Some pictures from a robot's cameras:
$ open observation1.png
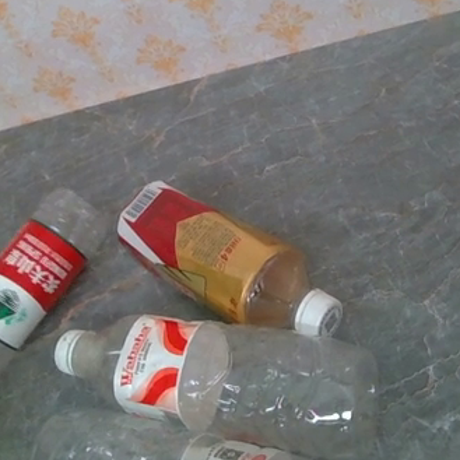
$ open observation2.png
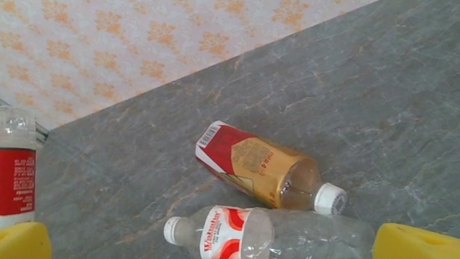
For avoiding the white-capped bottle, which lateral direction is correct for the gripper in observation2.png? Left.
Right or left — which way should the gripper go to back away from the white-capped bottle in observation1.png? Right.
